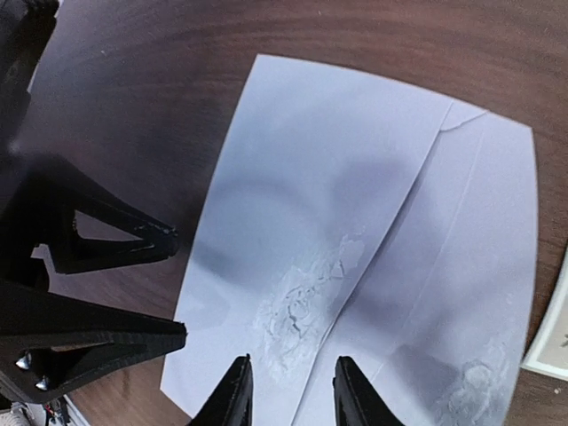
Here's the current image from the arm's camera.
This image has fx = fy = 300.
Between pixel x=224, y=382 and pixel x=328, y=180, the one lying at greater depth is pixel x=328, y=180.
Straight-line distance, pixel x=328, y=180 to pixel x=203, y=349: 11.5 cm.
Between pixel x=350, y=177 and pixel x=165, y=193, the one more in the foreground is pixel x=350, y=177.
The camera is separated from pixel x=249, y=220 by 14.0 cm.
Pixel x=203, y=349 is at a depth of 15.3 cm.
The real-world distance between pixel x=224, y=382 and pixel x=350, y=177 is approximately 8.8 cm.
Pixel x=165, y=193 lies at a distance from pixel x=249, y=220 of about 6.3 cm.
